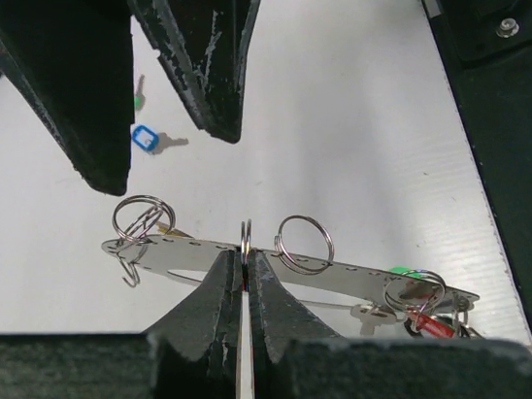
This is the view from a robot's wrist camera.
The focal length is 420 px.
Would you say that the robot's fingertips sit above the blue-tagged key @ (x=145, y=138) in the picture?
No.
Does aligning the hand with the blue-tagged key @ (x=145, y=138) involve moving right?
no
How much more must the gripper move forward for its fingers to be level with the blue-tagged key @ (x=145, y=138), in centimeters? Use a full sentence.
The blue-tagged key @ (x=145, y=138) lies ahead of the gripper tips, along the gripper axis, by 28.6 cm.
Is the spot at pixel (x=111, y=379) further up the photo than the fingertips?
No.
